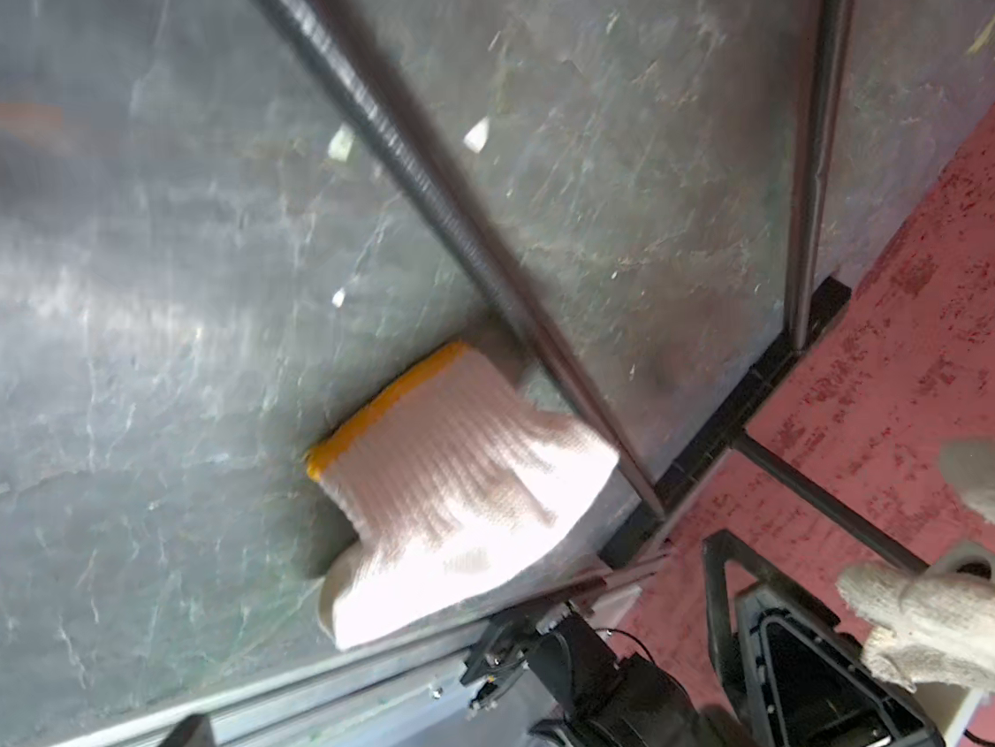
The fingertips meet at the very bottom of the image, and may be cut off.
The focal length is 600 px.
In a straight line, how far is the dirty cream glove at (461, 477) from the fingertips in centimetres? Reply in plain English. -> The Euclidean distance from the gripper fingertips to the dirty cream glove at (461, 477) is 11.3cm.
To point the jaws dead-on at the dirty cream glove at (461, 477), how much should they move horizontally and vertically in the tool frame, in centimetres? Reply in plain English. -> In the tool frame, pointing the fingers straight at the dirty cream glove at (461, 477) calls for a shift of 0.3cm to the right and 2.7cm down.
